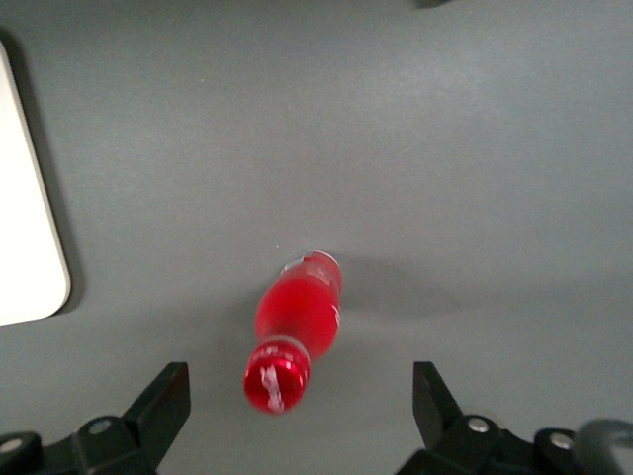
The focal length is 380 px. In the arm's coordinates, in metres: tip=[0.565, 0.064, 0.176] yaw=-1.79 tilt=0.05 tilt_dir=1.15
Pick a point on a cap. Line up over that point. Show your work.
Cap: at (278, 368)
Where the gripper would land: (297, 369)
Gap right in the picture: about -0.005 m
Gap up in the picture: about 0.007 m
Picture right, in the arm's axes = (cos(yaw), sin(yaw)) = (cos(-1.79), sin(-1.79)) = (-0.217, -0.976)
Picture up, in the arm's axes = (-sin(yaw), cos(yaw)) = (0.976, -0.217)
Move = gap right * picture right + gap up * picture up = -0.005 * (-0.217, -0.976) + 0.007 * (0.976, -0.217) = (0.008, 0.003) m
Target = tip + move = (0.565, 0.064) + (0.008, 0.003) = (0.573, 0.067) m
Distance to move = sqrt(0.008^2 + 0.003^2) = 0.009 m
Lined up to begin with (within 0.02 m)? 0.009 < 0.02, so yes
